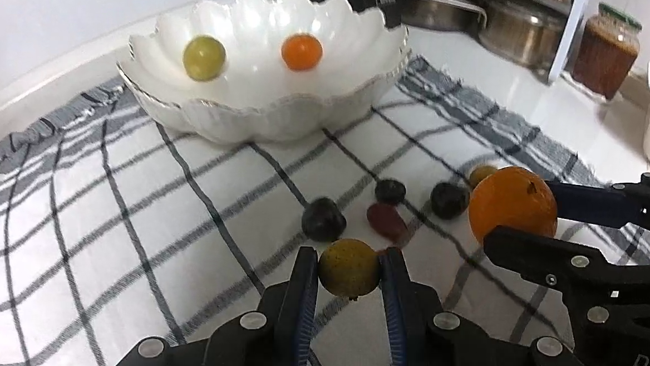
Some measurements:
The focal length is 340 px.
[request] Roughly how far is the green fruit near (204, 57) from the small yellow-green fruit near (349, 268) in the actual scene (centimeters)? Use a full sentence.
[reply] The straight-line distance between the green fruit near (204, 57) and the small yellow-green fruit near (349, 268) is 29.6 cm.
[request] Is the jar or is the red fruit near (387, 220) the farther one from the camera? Use a full sentence.
[reply] Between the jar and the red fruit near (387, 220), the greater distance from the camera belongs to the jar.
[request] How far is it from the checked cloth near (103, 265) over to the white scalloped bowl near (264, 117) (centimeters)? Use a full sentence.
[reply] In the real scene, the checked cloth and the white scalloped bowl are separated by 15.5 cm, point to point.
[request] Which one is deeper in the image, the dark berry or the small yellow-green fruit near (349, 268)? Use a full sentence.
[reply] Of the two, the small yellow-green fruit near (349, 268) and the dark berry, the farther is the dark berry.
[request] Give me the direct distance from the red fruit near (387, 220) to the small orange fruit near (301, 52). Measure in centimeters. Use a full sentence.
[reply] A straight line from the red fruit near (387, 220) to the small orange fruit near (301, 52) would be 21.9 cm long.
[request] Does the width of the small orange fruit near (301, 52) exceed 2.6 cm?
[reply] yep
[request] How far does the dark berry near (390, 191) sit from the jar near (606, 50) (centimeters)? Use a full sentence.
[reply] The straight-line distance between the jar and the dark berry is 43.6 cm.
